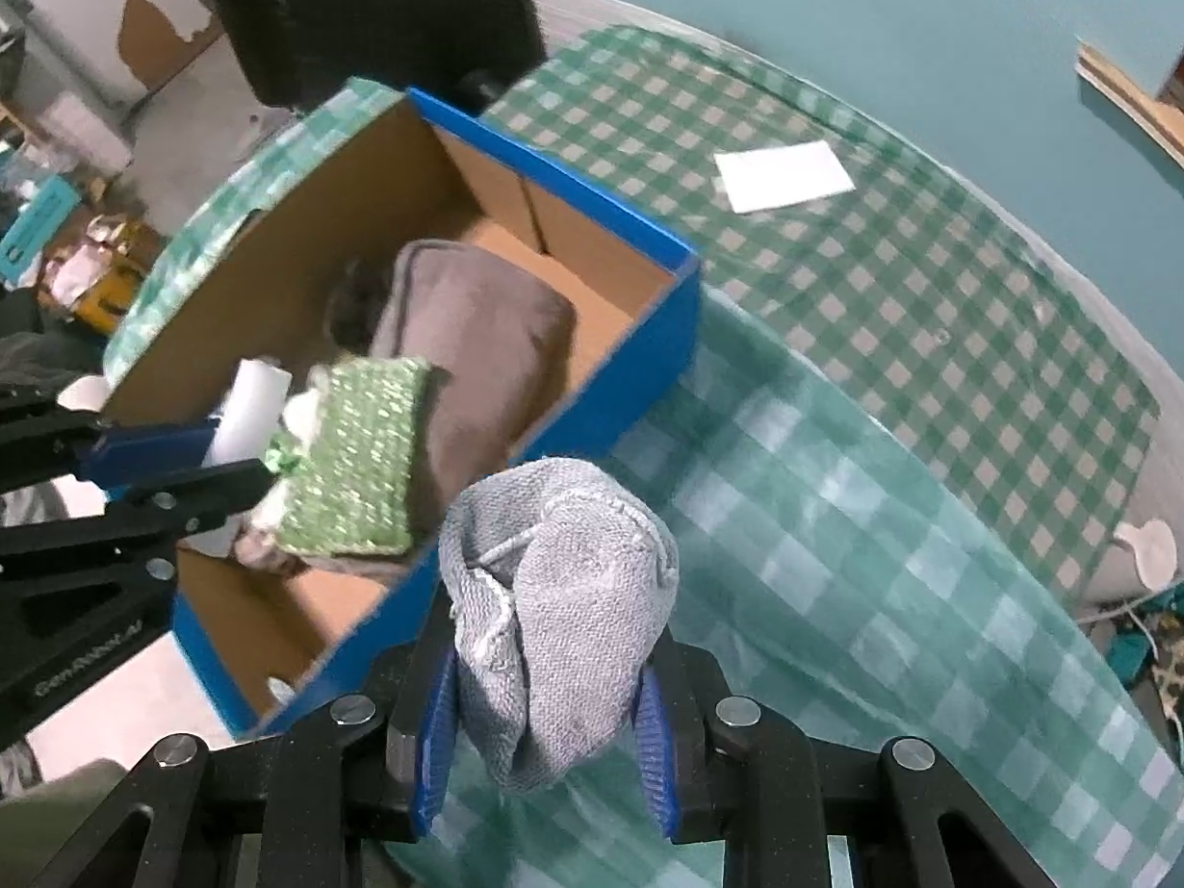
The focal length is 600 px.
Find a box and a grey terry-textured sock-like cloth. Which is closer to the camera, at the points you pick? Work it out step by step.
Box: pixel (422, 172), depth ≈ 37.2 cm
Grey terry-textured sock-like cloth: pixel (555, 564), depth ≈ 10.3 cm
Comparison: 10.3 < 37.2
Closer: grey terry-textured sock-like cloth
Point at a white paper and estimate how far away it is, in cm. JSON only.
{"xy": [796, 172], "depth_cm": 74.0}
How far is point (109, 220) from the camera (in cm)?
137.3
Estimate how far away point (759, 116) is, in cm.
78.6
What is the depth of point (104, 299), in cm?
123.0
